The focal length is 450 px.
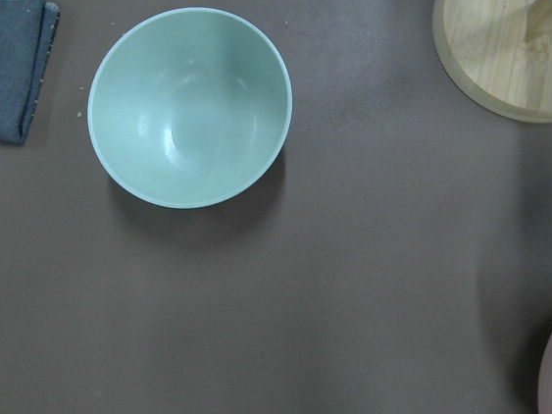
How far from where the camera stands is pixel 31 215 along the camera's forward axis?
1.144ft

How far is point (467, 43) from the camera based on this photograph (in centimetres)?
32.7

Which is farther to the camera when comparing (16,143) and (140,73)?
(16,143)

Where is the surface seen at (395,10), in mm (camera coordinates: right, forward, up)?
(92, 347, 151)

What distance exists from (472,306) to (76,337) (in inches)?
11.20

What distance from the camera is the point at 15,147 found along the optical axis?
0.357 meters

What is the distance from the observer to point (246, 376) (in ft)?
1.056

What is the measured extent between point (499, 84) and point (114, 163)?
0.891 ft

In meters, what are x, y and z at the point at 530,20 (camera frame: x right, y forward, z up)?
(0.180, 0.320, 0.132)

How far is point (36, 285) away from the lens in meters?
0.341

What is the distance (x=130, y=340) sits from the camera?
0.331 m

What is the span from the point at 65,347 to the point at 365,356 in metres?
0.219

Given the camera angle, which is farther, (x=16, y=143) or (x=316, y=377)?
(x=16, y=143)

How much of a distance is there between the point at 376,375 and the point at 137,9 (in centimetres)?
33.4

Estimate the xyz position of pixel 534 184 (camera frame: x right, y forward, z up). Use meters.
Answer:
(0.182, 0.323, 0.016)

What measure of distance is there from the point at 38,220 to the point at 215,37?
7.64 inches

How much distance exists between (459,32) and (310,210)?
167mm

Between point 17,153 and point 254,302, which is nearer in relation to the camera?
point 254,302

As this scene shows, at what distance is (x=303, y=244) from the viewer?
0.330m

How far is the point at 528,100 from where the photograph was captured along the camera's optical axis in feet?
1.048

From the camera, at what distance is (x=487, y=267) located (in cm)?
31.9
